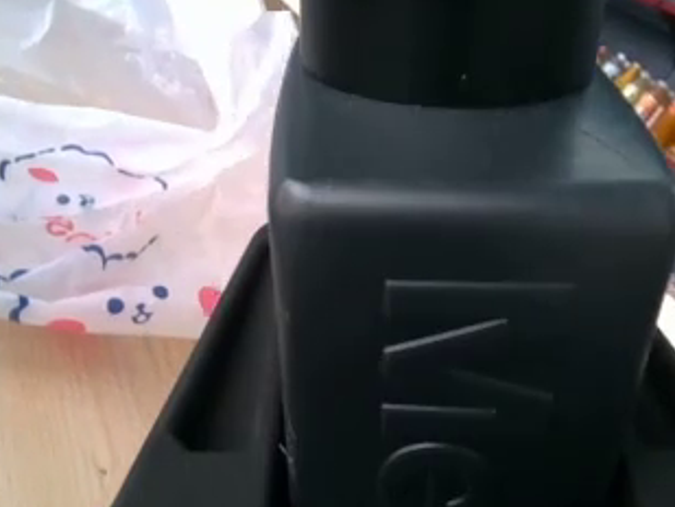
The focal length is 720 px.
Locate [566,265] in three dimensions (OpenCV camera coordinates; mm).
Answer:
(20, 1, 62)

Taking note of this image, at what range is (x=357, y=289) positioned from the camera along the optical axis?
65 mm

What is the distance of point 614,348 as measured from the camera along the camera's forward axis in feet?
0.218

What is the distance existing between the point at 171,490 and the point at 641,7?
2673 millimetres

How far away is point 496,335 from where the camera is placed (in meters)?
0.066

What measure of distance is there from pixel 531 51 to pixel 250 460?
0.052 metres

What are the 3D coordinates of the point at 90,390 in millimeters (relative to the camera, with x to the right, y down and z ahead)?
(-106, 59, 311)

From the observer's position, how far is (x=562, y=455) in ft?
0.240

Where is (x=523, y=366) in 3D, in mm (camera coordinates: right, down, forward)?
(18, 11, 68)

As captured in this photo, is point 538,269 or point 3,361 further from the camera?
point 3,361

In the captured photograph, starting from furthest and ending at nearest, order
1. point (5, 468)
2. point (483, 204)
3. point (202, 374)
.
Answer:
point (5, 468) > point (202, 374) > point (483, 204)

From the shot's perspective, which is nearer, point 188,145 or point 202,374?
point 202,374

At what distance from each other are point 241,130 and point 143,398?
131 mm

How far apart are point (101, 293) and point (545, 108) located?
10.25 inches

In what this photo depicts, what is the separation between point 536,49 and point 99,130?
0.734 ft

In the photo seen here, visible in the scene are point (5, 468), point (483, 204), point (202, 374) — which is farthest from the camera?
point (5, 468)

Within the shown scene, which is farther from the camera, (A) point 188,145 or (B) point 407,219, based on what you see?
(A) point 188,145

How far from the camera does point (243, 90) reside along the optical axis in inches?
11.65

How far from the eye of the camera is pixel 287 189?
63 millimetres

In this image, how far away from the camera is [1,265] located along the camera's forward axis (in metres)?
0.276

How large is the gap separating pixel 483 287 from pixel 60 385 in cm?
27.5

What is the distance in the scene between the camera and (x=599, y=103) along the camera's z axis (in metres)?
0.072

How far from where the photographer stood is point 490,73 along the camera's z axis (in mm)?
68
